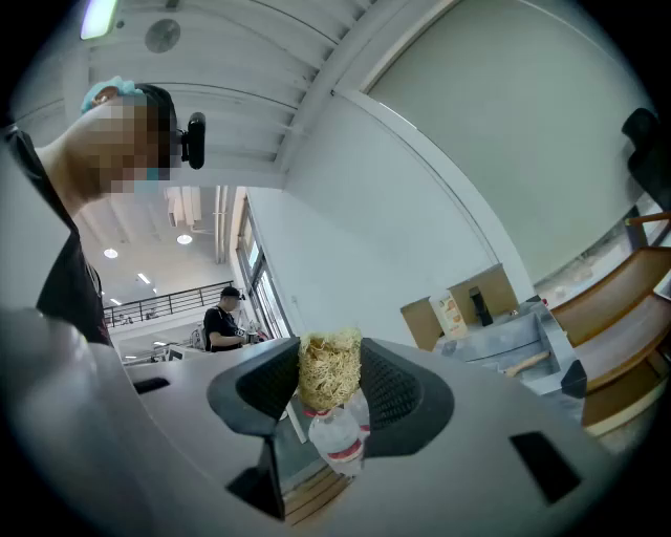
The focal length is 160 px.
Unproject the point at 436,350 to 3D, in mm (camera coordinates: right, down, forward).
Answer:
(461, 393, 581)

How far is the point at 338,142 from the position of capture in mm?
1127

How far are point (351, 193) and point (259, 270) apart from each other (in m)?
3.715

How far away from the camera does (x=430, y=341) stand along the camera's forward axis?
0.795 meters

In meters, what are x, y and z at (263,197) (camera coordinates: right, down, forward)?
(-1.166, -1.094, 2.402)

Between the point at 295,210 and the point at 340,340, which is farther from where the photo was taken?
the point at 295,210

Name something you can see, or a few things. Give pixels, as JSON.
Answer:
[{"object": "sink", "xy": [504, 341]}]

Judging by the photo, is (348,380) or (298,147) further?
(298,147)

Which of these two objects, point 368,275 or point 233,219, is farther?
point 233,219

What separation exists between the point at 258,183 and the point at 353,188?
1247 millimetres

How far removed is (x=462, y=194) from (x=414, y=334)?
832 millimetres

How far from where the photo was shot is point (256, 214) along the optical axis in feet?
9.017

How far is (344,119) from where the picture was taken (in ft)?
3.383

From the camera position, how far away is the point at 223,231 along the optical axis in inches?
213.06

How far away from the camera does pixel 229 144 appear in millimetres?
1255

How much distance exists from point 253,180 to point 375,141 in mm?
1418

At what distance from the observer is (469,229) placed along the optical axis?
0.622 meters

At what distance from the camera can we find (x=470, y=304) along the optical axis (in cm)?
61.9
